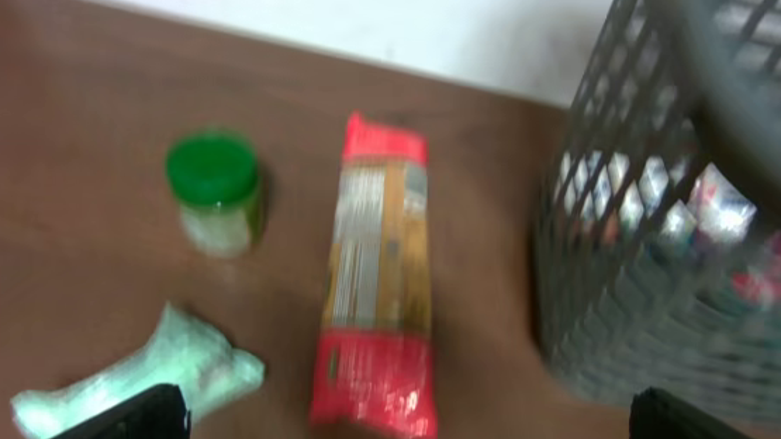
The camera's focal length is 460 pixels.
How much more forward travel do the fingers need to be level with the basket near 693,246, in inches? 4.4
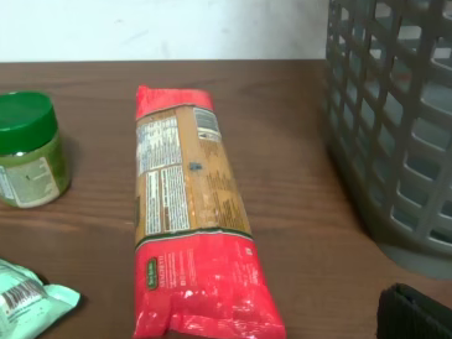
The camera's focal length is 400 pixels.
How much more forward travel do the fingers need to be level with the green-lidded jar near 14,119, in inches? 9.0
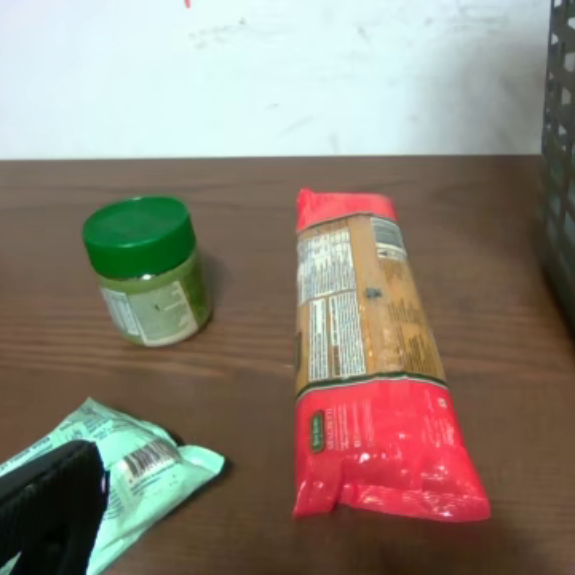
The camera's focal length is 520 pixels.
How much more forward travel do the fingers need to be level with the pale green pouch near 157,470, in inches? 4.2
